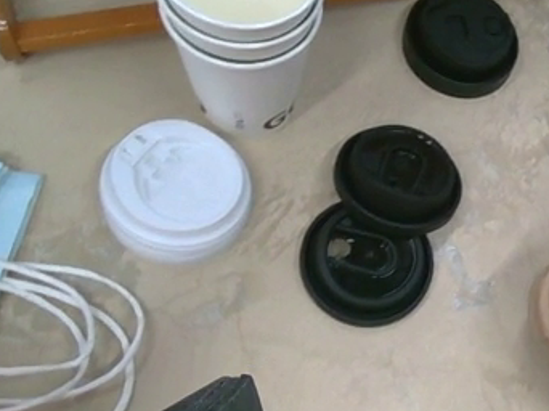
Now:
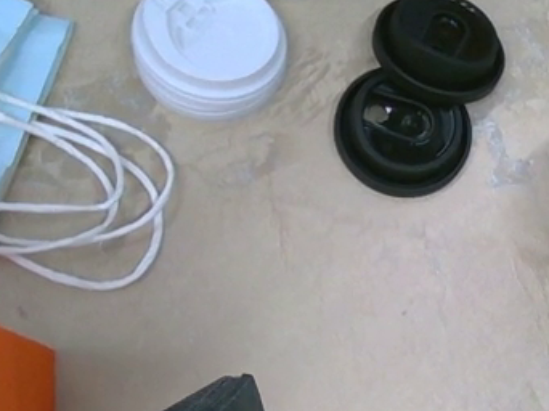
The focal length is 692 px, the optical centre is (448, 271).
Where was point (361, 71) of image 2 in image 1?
[324, 205]
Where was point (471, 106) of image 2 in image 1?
[431, 234]
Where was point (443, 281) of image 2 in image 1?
[412, 408]
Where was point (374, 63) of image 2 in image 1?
[336, 197]
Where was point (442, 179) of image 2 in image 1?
[406, 306]
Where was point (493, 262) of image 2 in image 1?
[459, 385]
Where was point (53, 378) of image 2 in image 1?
out of view
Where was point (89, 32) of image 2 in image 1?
[57, 184]
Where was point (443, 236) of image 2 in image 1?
[410, 363]
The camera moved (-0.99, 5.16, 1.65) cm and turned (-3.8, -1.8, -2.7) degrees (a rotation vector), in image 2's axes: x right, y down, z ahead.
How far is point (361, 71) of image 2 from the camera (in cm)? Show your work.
Match in image 1: (324, 205)
Lens distortion: small
With the camera's turn undone = (324, 205) rotated by (3.8, 1.8, 2.7) degrees = (350, 153)
Parallax in y = 153 - 71 = 82 px
Pixels from centre = 153 - 271 = -118 px
Depth = (focal length * move down - pixels from centre * move ahead) / parallax = (692 * 5.16 - (-118) * 1.65) / 82 = (3570.72 - (-194.7)) / 82 = 3765.42 / 82 = 45.9 cm
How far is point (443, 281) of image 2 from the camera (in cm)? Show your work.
Match in image 1: (412, 408)
Lens distortion: small
With the camera's turn undone = (412, 408) rotated by (3.8, 1.8, 2.7) degrees = (429, 359)
Parallax in y = 359 - 281 = 78 px
Pixels from centre = 359 - 271 = 88 px
Depth = (focal length * move down - pixels from centre * move ahead) / parallax = (692 * 5.16 - 88 * 1.65) / 78 = (3570.72 - 145.2) / 78 = 3425.52 / 78 = 43.9 cm
